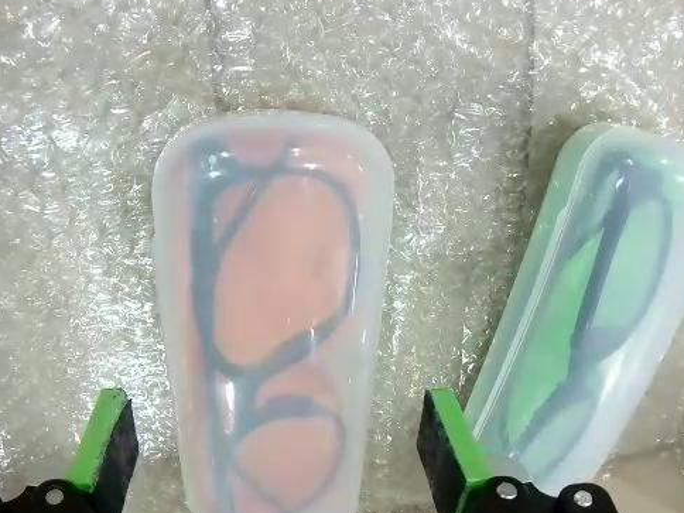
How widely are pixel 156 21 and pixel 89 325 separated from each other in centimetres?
9.6

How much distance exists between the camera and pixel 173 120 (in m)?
0.129

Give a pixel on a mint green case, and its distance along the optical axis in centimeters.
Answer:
(604, 304), 14.2 centimeters

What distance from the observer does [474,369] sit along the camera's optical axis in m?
0.174

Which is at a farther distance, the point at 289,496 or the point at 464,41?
the point at 289,496

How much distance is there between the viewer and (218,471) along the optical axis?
0.164 meters

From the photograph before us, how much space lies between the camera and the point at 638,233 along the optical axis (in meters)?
0.137

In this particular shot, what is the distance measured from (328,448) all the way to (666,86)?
169 millimetres

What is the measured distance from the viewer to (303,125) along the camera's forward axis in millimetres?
126

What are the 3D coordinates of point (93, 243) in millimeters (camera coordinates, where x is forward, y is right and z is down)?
(139, -73, -4)

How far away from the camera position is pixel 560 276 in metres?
0.138

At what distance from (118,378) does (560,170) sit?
0.155m

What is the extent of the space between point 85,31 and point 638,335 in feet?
0.633

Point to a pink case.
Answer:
(270, 318)

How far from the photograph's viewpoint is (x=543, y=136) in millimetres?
144

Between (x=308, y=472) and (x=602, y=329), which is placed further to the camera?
(x=308, y=472)

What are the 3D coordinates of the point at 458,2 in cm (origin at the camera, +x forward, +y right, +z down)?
(12.6, 3.3, -7.0)

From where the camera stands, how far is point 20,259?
137mm
